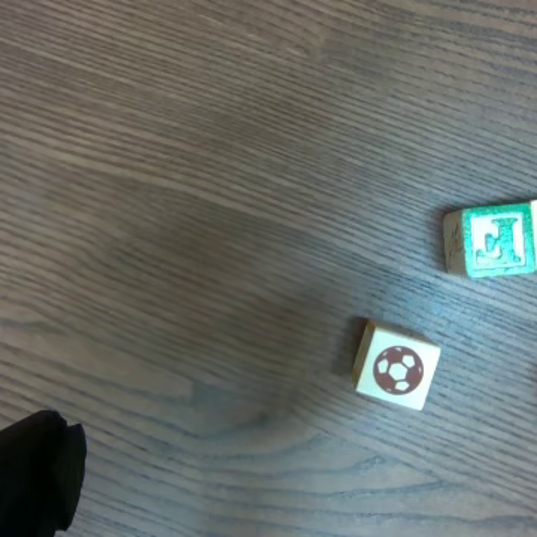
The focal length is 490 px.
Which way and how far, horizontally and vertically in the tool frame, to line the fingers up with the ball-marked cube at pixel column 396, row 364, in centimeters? Go 4.0 centimeters to the right and 5.7 centimeters down.
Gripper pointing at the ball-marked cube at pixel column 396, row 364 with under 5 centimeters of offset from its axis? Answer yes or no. no
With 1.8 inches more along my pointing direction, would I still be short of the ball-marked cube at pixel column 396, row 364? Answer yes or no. yes
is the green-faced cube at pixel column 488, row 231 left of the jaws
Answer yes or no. no
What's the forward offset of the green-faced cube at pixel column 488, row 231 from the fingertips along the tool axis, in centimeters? Still 12.4 centimeters.
